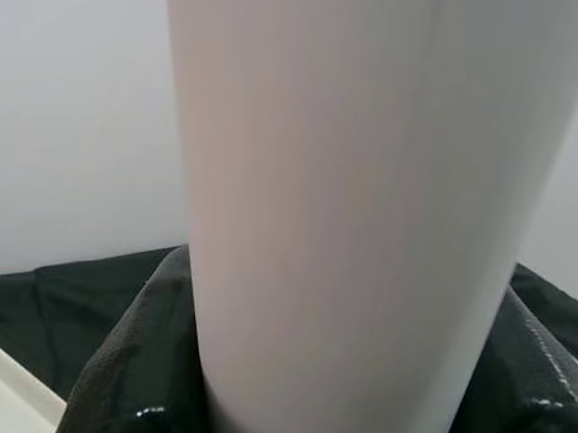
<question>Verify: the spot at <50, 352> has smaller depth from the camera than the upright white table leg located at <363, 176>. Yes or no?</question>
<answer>no</answer>
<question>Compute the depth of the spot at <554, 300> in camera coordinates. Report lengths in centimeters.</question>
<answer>74</answer>
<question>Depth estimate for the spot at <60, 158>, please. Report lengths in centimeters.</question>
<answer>53</answer>
